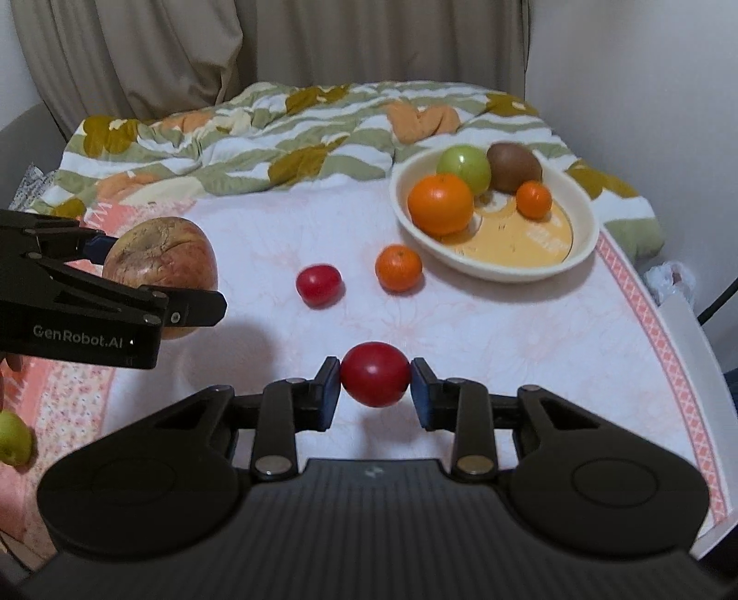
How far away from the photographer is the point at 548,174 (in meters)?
0.328

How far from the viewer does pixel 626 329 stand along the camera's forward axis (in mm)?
226

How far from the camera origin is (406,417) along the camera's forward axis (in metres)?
0.205

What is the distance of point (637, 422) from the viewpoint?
176mm

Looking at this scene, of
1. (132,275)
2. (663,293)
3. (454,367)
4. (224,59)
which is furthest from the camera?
(224,59)

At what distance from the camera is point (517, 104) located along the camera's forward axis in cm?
96.3

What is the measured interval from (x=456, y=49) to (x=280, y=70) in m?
0.736

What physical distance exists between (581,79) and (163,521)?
1214mm

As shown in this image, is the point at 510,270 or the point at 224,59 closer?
the point at 510,270

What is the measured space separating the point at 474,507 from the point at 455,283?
236 mm

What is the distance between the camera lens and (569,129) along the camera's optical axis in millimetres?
943

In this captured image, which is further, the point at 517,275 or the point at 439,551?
the point at 517,275

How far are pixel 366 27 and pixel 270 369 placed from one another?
53.38 inches

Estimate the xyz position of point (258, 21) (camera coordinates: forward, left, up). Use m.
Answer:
(0.969, 0.430, 0.996)

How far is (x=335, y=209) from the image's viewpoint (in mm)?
342

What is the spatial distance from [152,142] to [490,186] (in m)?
0.985

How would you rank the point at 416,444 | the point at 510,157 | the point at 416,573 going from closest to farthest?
the point at 416,573, the point at 416,444, the point at 510,157

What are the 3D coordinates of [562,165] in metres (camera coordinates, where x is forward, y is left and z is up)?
(0.681, -0.441, 0.277)

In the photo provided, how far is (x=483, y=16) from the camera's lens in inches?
40.31

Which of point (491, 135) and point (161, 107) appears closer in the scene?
point (491, 135)

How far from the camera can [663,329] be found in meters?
0.210

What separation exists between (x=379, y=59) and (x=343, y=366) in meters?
1.404

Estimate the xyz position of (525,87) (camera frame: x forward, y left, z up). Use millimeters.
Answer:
(1141, -625, 801)
